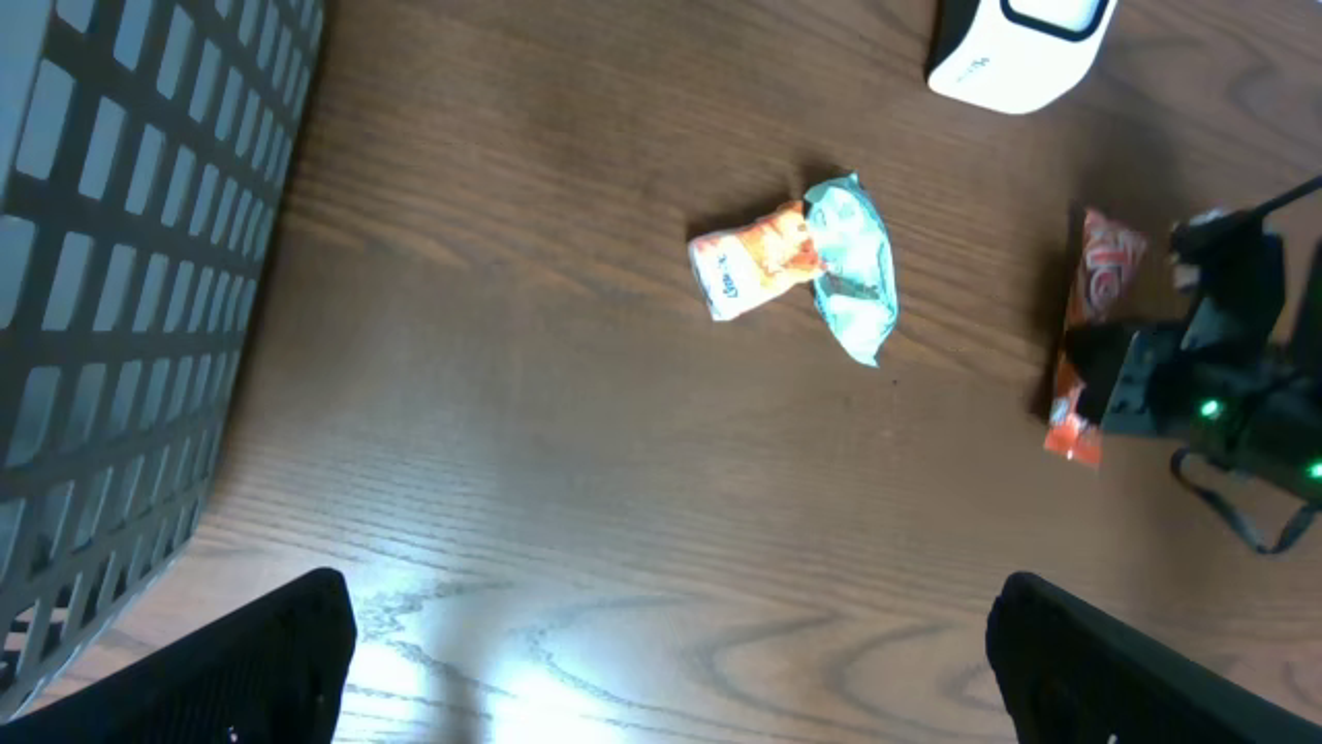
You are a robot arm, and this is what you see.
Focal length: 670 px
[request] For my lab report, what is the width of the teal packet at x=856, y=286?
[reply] 1.7 inches
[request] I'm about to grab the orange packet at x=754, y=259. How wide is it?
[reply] 1.7 inches
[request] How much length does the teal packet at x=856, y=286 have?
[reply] 4.7 inches
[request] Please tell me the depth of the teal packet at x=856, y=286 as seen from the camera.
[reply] 16.3 inches
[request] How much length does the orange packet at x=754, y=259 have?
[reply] 2.8 inches
